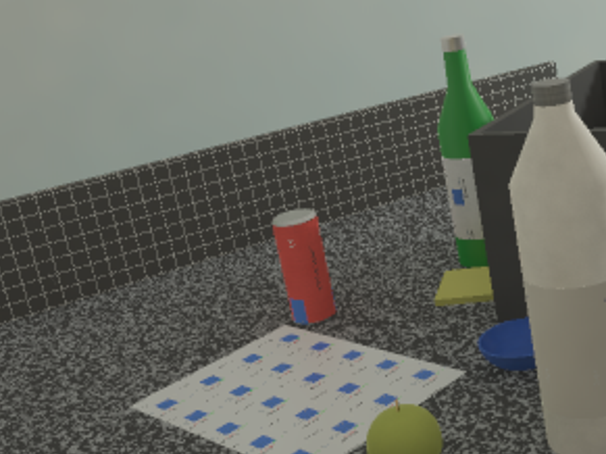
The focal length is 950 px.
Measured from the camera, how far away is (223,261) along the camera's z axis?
1497 millimetres

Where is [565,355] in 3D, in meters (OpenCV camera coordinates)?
(0.208, 0.103, 0.744)

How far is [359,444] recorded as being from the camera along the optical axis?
34.90 inches

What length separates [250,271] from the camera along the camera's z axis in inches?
56.00

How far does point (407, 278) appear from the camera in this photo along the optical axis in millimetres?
1260

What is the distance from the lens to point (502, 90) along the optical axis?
64.71 inches

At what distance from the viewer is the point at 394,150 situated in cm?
159.2

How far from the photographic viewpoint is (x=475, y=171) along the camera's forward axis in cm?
101.2

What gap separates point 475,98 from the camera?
1188 mm

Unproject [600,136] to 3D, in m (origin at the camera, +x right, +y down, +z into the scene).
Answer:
(0.293, -0.089, 0.910)

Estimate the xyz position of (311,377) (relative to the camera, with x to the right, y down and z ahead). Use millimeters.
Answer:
(11, 160, 1042)

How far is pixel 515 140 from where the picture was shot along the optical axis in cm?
96.9
